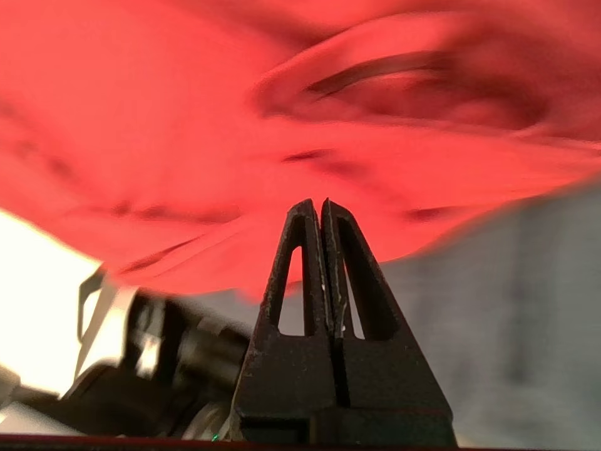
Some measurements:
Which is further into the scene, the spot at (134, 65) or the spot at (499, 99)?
The spot at (134, 65)
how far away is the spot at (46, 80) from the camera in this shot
0.231 metres
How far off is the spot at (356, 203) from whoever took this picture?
0.181 metres
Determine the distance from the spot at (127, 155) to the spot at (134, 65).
0.048 metres
